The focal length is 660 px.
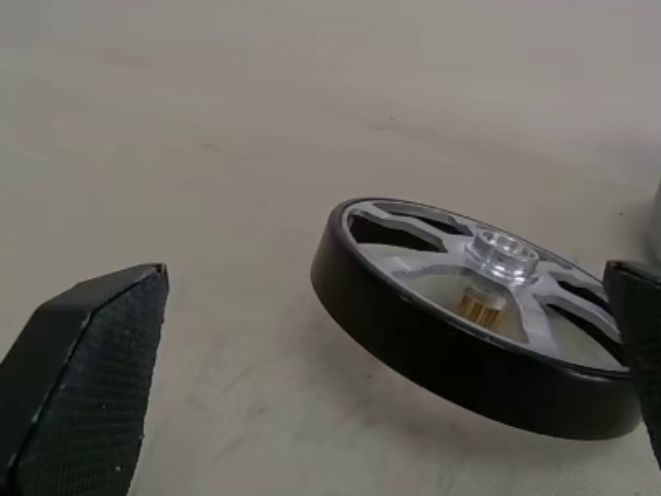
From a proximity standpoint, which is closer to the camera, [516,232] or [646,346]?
[646,346]

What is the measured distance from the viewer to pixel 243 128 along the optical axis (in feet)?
0.889

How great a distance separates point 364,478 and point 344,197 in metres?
0.115

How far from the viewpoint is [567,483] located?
12.6 centimetres

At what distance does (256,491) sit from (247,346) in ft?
0.134

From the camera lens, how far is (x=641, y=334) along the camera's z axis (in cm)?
9.1

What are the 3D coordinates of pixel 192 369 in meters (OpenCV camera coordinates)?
(-0.031, 0.027, 0.146)

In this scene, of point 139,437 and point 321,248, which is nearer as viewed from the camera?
point 139,437

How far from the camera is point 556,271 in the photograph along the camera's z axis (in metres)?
0.163

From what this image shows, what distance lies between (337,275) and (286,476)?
4.0 centimetres

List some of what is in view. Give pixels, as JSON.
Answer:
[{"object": "rotor", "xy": [475, 321]}]

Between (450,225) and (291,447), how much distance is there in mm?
76

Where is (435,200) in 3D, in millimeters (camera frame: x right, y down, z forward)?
(37, -16, 225)

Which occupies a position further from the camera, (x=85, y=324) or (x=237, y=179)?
(x=237, y=179)

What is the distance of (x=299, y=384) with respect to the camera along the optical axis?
0.476ft

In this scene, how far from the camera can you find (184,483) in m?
0.120

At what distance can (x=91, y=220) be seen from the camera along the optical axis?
197 millimetres

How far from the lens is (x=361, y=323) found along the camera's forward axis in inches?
4.96
